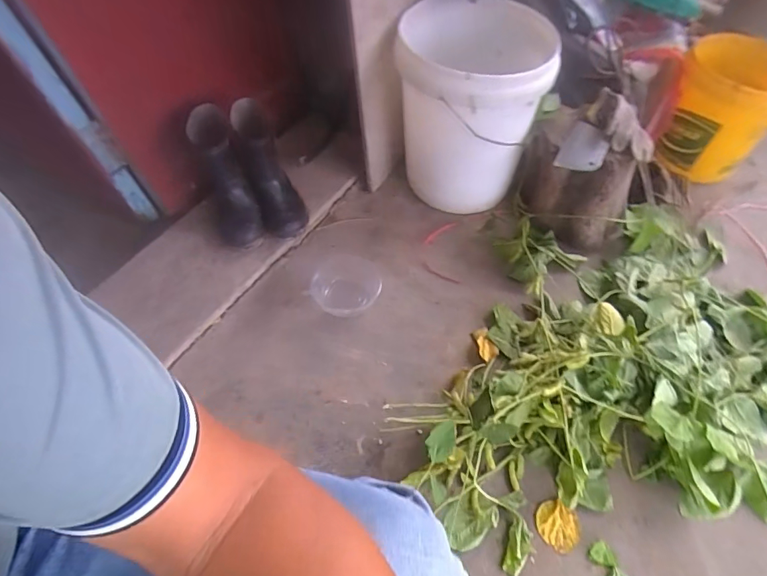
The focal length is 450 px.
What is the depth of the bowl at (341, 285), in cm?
94.1
